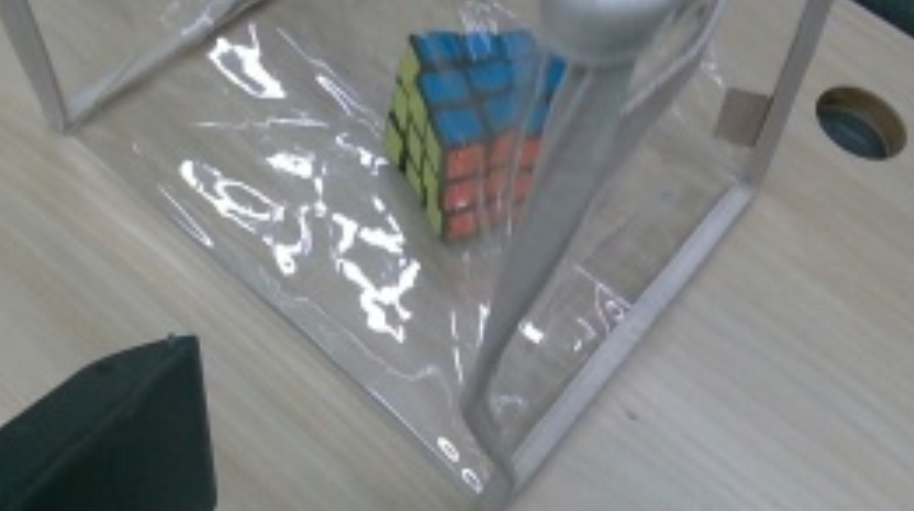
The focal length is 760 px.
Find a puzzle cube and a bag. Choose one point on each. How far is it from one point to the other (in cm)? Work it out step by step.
Puzzle cube: pixel (474, 96), depth: about 28.4 cm
Bag: pixel (407, 120), depth: about 30.7 cm
Offset in the image plane: about 2.8 cm
Depth offset = 30.7 - 28.4 = 2.3 cm
Straight-line distance = sqrt(offset in the image plane^2 + depth offset^2) = sqrt(2.8^2 + 2.3^2) = 3.6 cm
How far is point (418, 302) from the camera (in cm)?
30.6
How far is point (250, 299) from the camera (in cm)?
29.6
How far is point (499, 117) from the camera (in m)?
0.286
